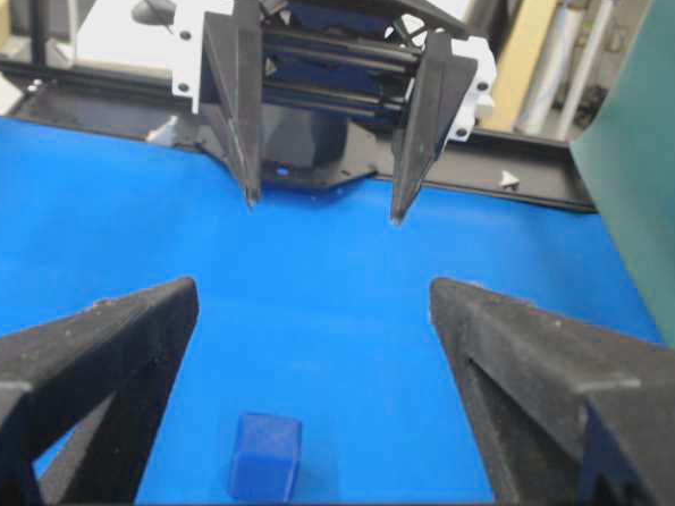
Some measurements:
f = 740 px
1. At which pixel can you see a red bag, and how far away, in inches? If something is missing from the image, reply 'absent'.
absent
2. For this image, is pixel (352, 311) less than 30 in away from the camera?
yes
3. Locate the cube with one point. If something is missing from the image, reply 'absent'.
(266, 457)
